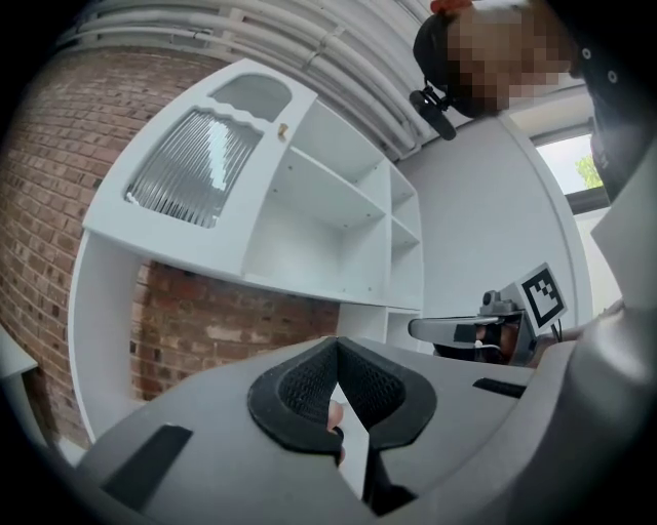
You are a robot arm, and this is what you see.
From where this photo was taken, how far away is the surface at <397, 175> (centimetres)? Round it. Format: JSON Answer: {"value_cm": 67}
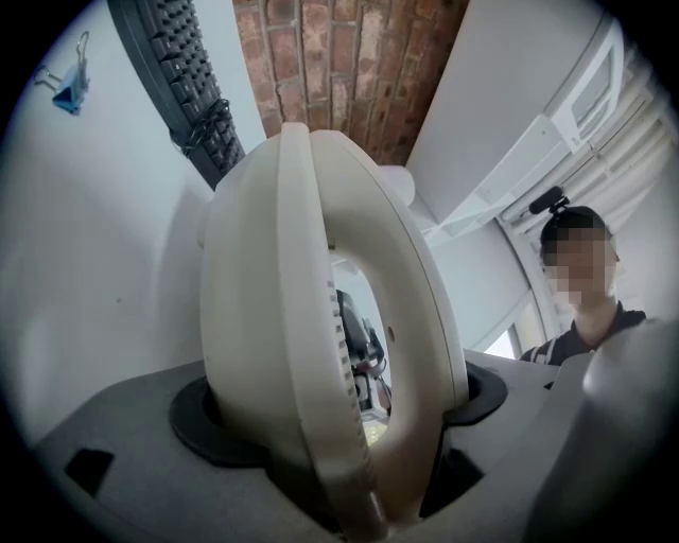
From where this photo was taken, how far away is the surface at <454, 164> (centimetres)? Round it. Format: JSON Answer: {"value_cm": 32}
